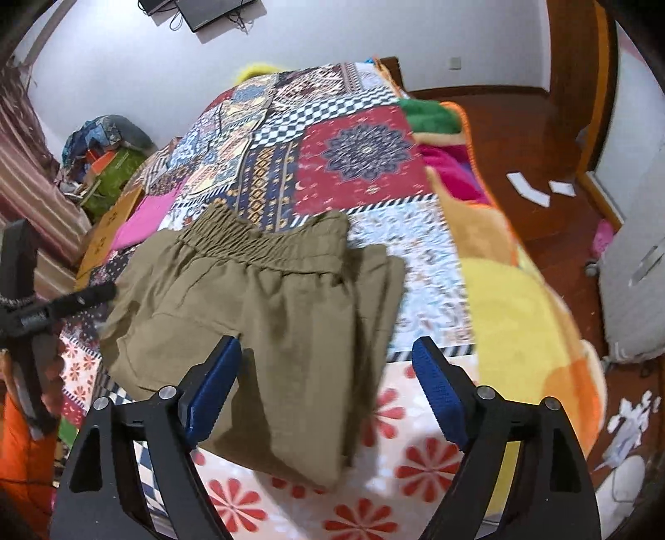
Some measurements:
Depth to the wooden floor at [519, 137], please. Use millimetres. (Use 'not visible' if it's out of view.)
926 mm

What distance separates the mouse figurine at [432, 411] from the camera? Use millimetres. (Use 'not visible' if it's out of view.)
not visible

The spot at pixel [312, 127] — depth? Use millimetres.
370 mm

